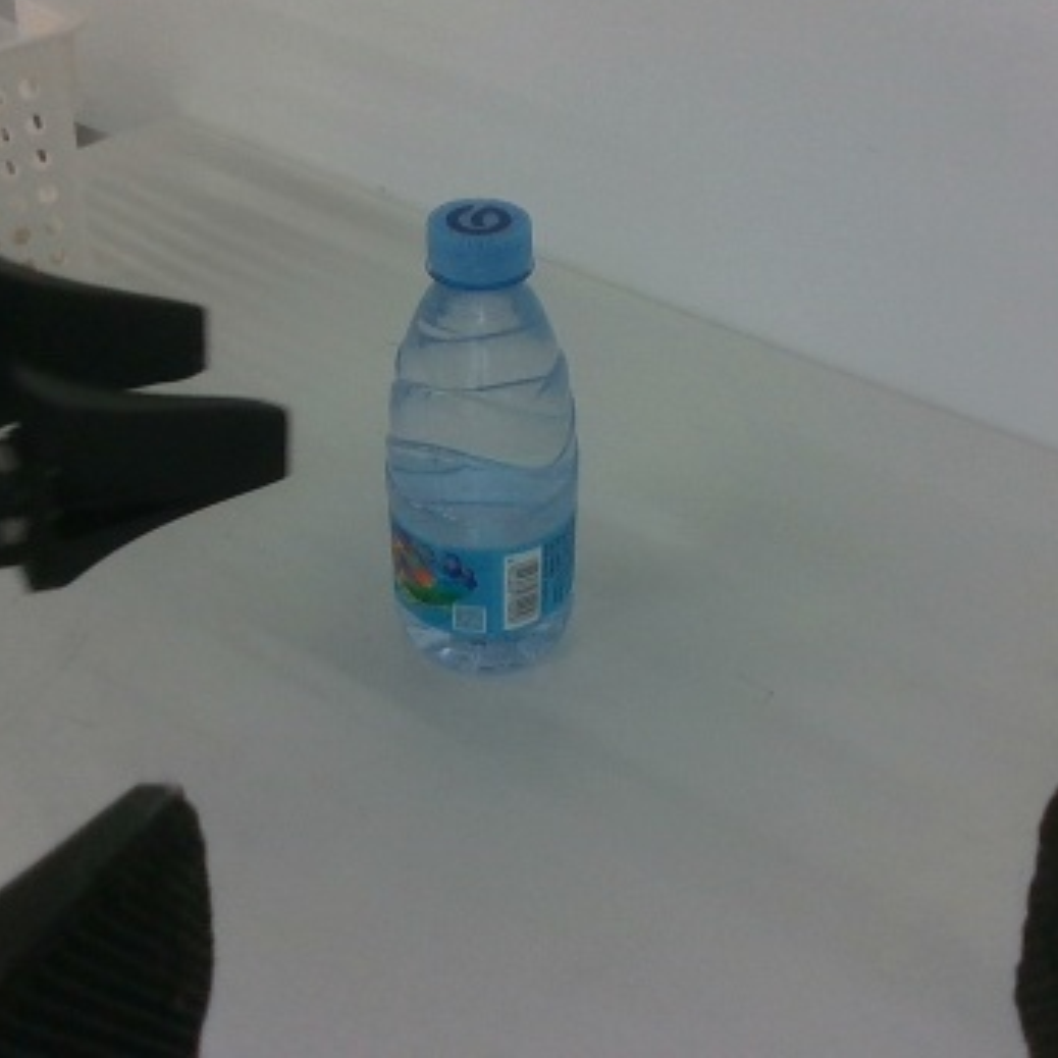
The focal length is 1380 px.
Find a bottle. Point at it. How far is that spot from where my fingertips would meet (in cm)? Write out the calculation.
Where the fingertips would meet: at (630, 873), depth ~ 11.9 cm
Bottle: at (481, 444), depth ~ 43.1 cm
Forward = object depth - fingertip depth = 43.1 - 11.9 = 31.2 cm
Right of the fingertips ~ -2.9 cm
Down from the fingertips ~ -5.0 cm
Straight-line distance = sqrt(forward**2 + right**2 + down**2) = sqrt(31.2**2 + (-2.9)**2 + (-5.0)**2) = 31.7 cm
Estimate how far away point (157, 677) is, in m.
0.492
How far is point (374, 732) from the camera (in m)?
0.474
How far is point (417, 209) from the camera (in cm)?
79.2
